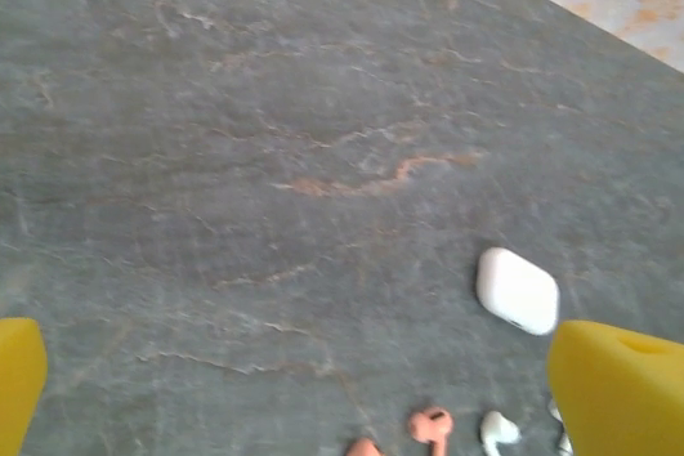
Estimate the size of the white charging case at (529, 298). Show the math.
True span ≈ 6.2 cm
Opposite edges: (478, 269), (559, 315)
Apparent span = √((559 − 478)² + (315 − 269)²) = 93 px
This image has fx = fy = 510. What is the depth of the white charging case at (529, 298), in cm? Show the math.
Distance = focal length × true span ÷ apparent span = 510 × 6.2 ÷ 93 = 34.0 cm
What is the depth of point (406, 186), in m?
0.341
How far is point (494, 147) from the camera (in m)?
0.400
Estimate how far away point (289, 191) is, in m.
0.299
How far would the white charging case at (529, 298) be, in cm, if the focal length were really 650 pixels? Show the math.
Distance = focal length × true span ÷ apparent span = 650 × 6.2 ÷ 93 = 43.3 cm
